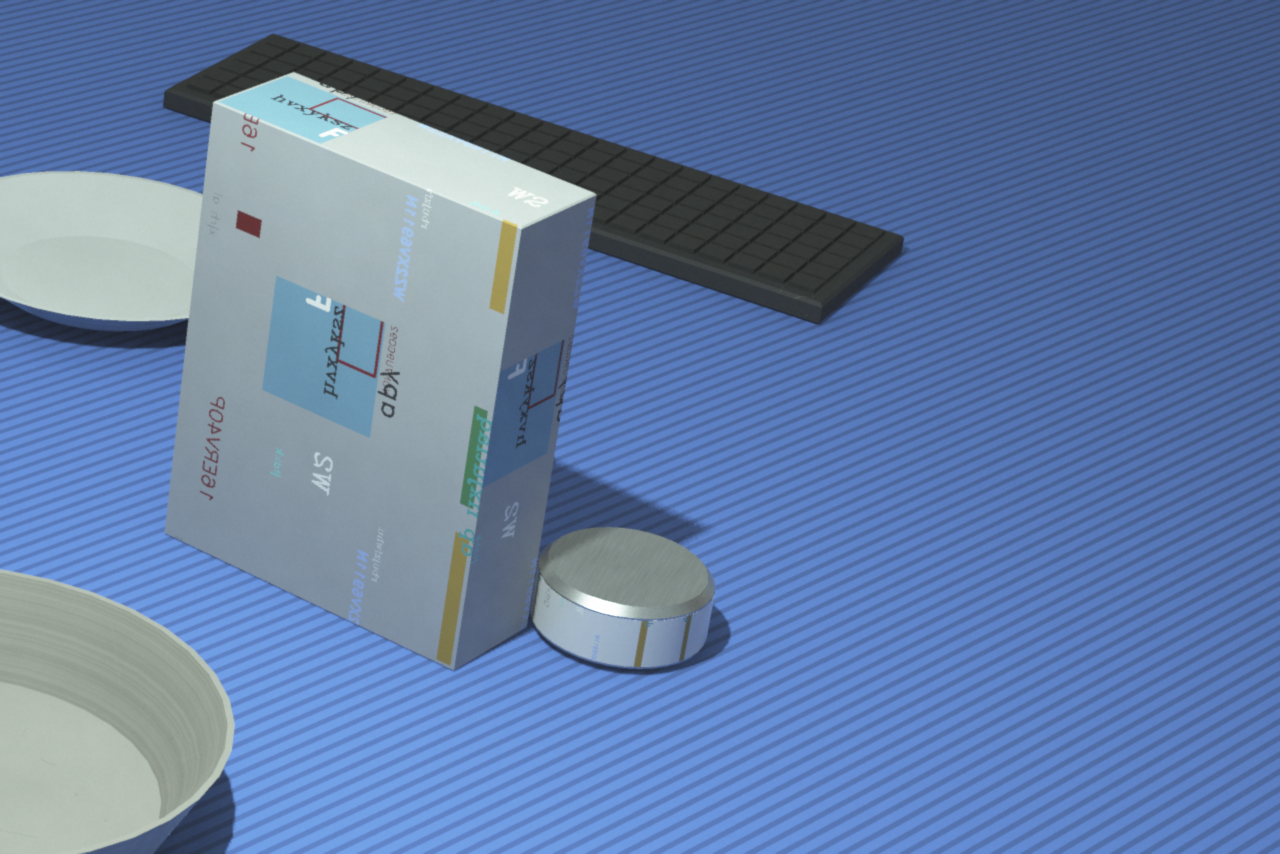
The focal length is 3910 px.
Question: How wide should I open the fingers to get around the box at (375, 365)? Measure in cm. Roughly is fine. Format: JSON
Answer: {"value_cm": 18}

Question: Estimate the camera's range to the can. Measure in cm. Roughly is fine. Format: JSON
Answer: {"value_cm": 182}

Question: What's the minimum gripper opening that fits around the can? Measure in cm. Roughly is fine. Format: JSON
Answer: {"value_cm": 8}

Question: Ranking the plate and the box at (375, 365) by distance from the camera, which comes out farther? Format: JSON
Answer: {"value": "plate"}

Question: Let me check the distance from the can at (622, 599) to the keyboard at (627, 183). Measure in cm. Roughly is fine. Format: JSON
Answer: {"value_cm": 54}

